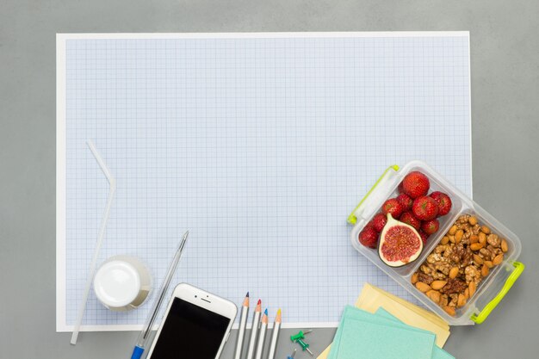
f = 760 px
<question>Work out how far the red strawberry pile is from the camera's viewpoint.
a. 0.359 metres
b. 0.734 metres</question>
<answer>b.</answer>
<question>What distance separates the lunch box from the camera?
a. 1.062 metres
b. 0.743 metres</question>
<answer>b.</answer>
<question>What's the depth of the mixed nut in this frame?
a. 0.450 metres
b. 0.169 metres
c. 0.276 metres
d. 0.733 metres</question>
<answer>d.</answer>
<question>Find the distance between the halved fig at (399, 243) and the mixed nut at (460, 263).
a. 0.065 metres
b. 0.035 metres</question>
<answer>a.</answer>
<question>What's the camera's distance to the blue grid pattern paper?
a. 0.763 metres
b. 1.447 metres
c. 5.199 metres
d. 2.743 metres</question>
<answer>a.</answer>
